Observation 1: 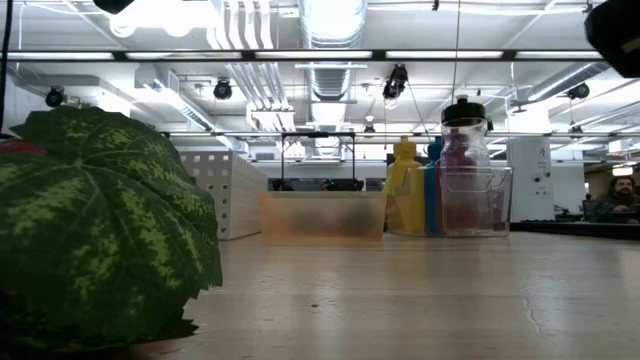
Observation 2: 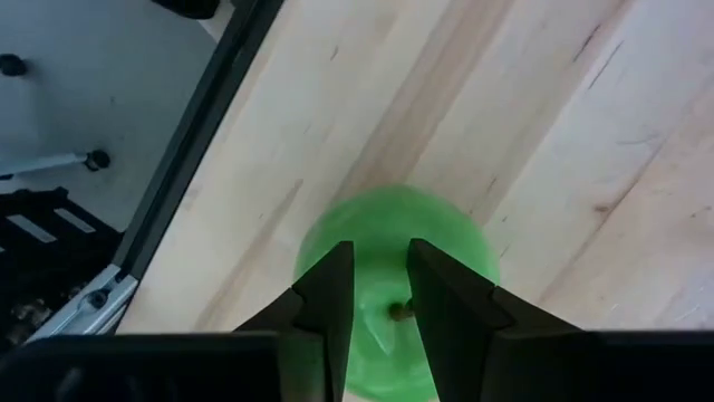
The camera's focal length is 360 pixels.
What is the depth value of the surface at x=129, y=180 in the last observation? 112.5cm
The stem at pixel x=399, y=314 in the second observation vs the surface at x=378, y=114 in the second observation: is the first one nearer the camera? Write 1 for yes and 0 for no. 1
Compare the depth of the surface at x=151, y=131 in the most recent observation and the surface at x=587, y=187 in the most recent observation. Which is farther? The surface at x=151, y=131 in the most recent observation
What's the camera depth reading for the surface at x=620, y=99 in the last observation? 16.2cm
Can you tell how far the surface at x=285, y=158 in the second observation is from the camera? 18.7cm
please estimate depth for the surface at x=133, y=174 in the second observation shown 112.2cm
